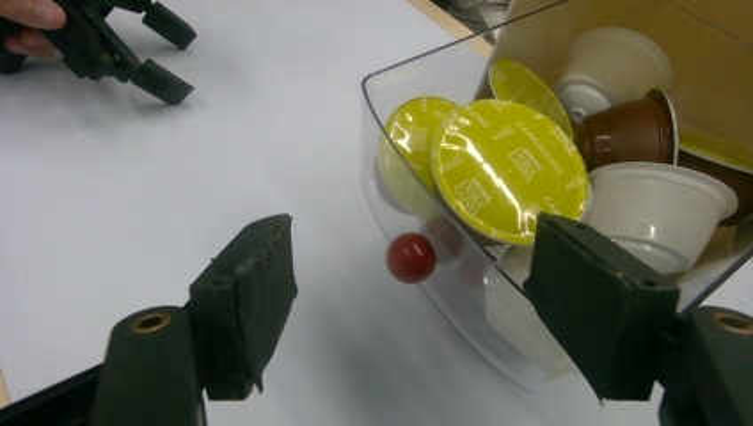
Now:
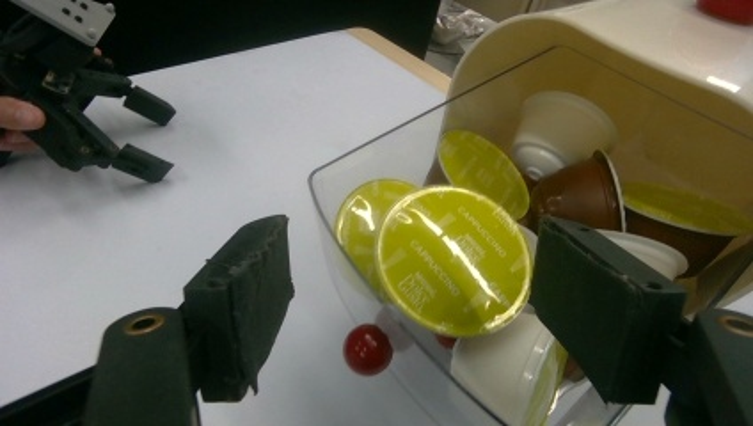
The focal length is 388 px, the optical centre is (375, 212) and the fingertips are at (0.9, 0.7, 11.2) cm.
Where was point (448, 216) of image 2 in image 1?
[507, 128]
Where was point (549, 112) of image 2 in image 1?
[604, 49]
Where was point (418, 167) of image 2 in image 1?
[463, 93]
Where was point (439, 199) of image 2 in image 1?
[497, 112]
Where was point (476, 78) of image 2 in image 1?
[533, 4]
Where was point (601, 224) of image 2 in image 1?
[651, 159]
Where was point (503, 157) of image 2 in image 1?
[550, 93]
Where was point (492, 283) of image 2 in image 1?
[548, 197]
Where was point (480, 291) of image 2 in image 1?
[535, 204]
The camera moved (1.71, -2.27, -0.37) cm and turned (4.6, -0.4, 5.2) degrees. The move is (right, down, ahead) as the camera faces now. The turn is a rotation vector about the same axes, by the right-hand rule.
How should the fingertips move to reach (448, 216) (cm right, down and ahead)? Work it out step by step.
In image 1: (507, 128)
Lens distortion: small
With the camera's turn undone = (507, 128) rotated by (-4.6, 0.4, -5.2) degrees = (501, 148)
Disparity in y = 148 - 216 = -68 px
Pixels from centre = 148 - 212 = -64 px
Depth = (focal length * move down - pixels from centre * move ahead) / disparity = (388 * (-2.27) - (-64) * (-0.37)) / (-68) = (-880.76 - 23.68) / (-68) = -904.44 / (-68) = 13.3 cm
Right of the camera = (x - centre x) * depth / focal length = (448 - 375) * 13.3 / 388 = 2.5 cm
Down from the camera = (y - centre y) * depth / focal length = (216 - 212) * 13.3 / 388 = 0.1 cm
From the fingertips = (right, down, depth) - fingertips = (2.5, 0.1, 13.3) - (0.9, 0.7, 11.2) = (1.6, -0.6, 2.1) cm
Between the fingers? no
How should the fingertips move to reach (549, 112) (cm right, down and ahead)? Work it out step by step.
In image 1: (604, 49)
Lens distortion: small
With the camera's turn undone = (604, 49) rotated by (-4.6, 0.4, -5.2) degrees = (586, 65)
Disparity in y = 65 - 112 = -47 px
Pixels from centre = 65 - 212 = -147 px
Depth = (focal length * move down - pixels from centre * move ahead) / disparity = (388 * (-2.27) - (-147) * (-0.37)) / (-47) = (-880.76 - 54.39) / (-47) = -935.15 / (-47) = 19.9 cm
Right of the camera = (x - centre x) * depth / focal length = (549 - 375) * 19.9 / 388 = 8.9 cm
Down from the camera = (y - centre y) * depth / focal length = (112 - 212) * 19.9 / 388 = -5.1 cm
From the fingertips = (right, down, depth) - fingertips = (8.9, -5.1, 19.9) - (0.9, 0.7, 11.2) = (8.0, -5.8, 8.7) cm
Between the fingers? no
